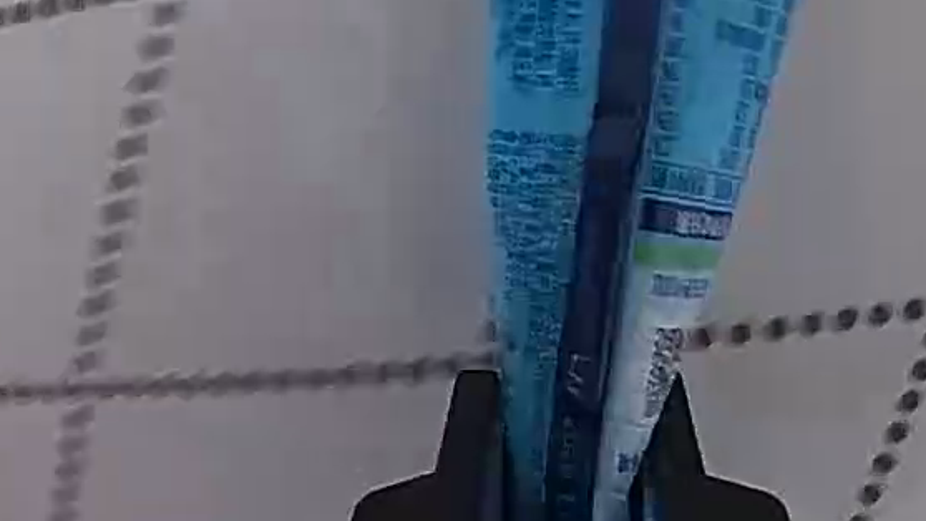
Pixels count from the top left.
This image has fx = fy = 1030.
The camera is 0.138 m above the table.
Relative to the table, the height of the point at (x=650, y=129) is 0.040 m.
